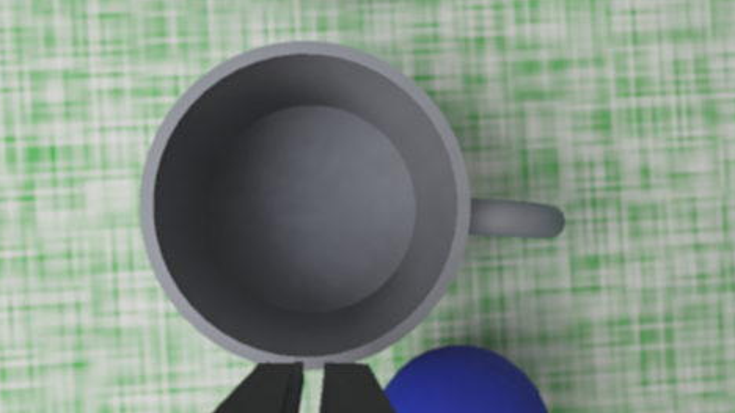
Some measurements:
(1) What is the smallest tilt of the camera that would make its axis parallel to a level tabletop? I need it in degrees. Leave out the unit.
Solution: 86
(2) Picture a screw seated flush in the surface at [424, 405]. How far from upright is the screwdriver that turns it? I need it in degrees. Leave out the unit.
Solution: 49
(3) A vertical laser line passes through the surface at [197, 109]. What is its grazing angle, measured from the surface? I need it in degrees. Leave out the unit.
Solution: 1
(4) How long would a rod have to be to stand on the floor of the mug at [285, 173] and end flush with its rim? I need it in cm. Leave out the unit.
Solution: 7.3
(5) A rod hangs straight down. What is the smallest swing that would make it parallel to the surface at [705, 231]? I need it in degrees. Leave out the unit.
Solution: 90
